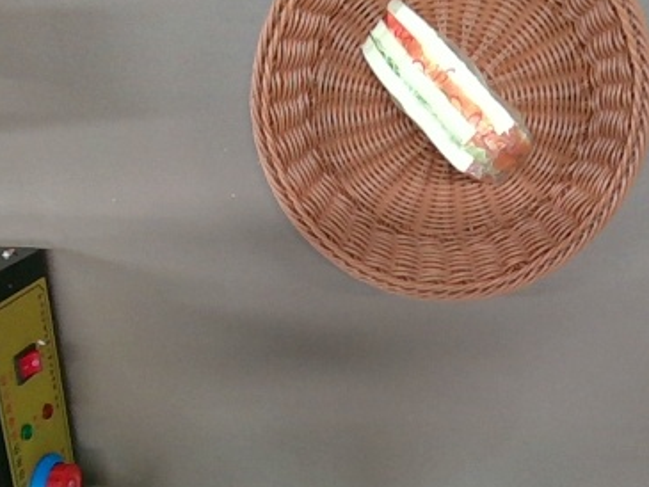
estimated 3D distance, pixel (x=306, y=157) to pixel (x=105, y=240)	20.2 cm
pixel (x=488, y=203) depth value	56.1 cm
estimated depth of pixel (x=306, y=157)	56.3 cm
